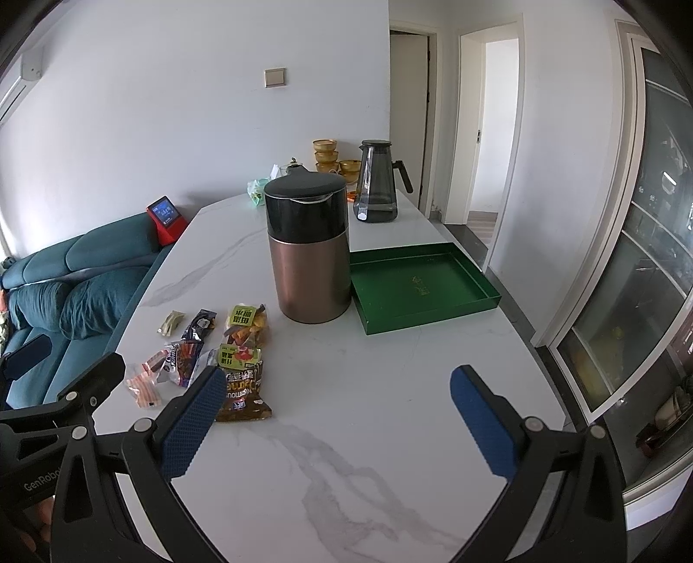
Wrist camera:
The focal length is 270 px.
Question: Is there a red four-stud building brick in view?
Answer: no

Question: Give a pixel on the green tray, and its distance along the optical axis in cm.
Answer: <490, 299>, 47.9 cm

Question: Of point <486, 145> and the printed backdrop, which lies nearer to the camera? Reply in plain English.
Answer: I can't answer that: there isn't a printed backdrop in the photo.

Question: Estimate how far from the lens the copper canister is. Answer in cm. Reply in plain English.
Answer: 40.5 cm.

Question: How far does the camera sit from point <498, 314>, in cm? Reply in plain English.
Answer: Approximately 48.5 cm.

